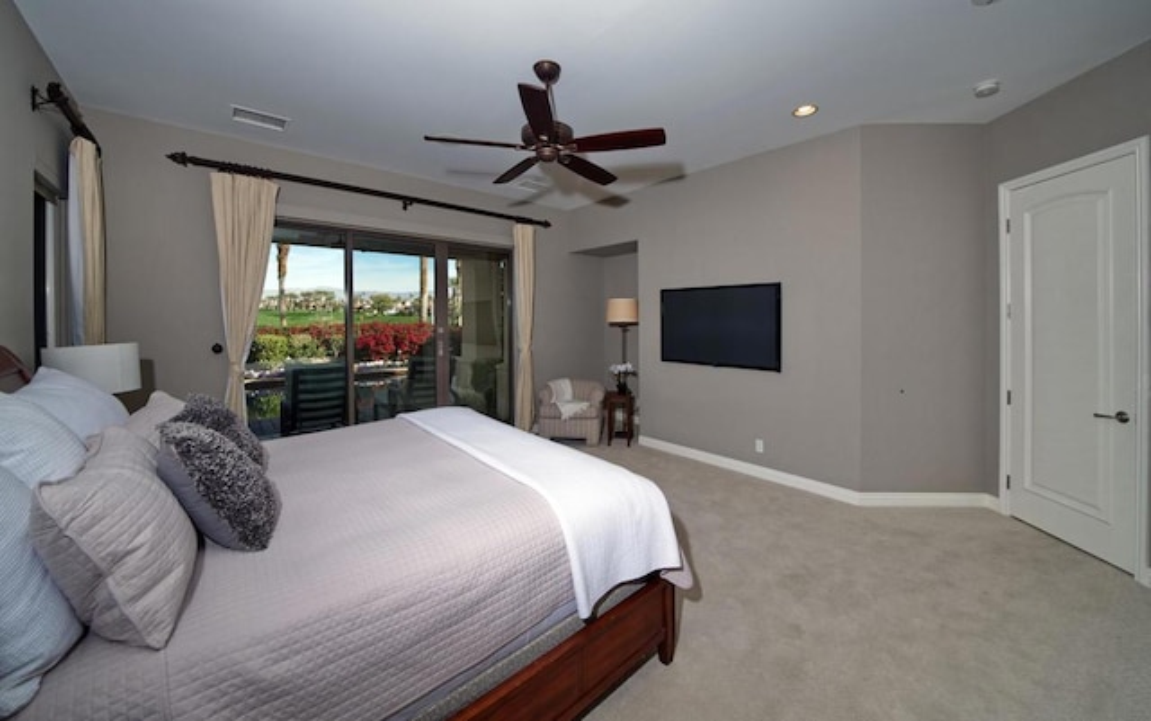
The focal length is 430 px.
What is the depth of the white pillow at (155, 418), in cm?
185.5
